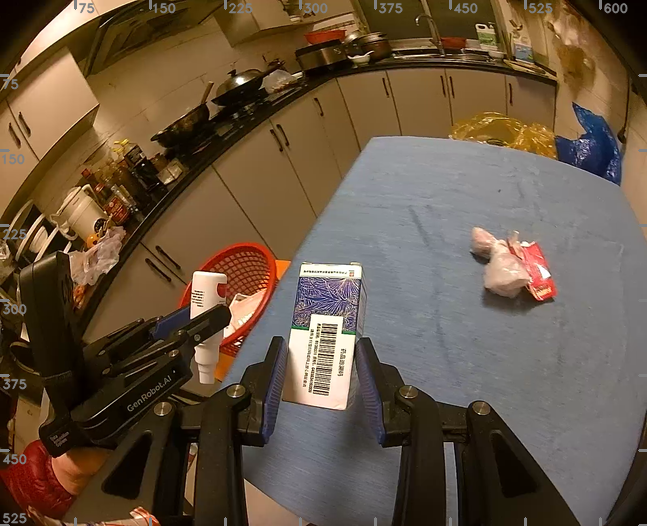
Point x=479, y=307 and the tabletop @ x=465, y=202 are 18.6cm apart.
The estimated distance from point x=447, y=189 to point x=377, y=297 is 23.8cm.
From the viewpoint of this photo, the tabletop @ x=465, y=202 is 33.3cm away.
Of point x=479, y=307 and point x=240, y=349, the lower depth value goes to point x=479, y=307.
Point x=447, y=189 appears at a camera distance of 36.1cm.
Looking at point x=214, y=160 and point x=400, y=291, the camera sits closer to point x=400, y=291.
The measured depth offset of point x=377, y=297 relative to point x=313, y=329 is 17.6cm.
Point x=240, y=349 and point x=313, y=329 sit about 23.0cm from each other.
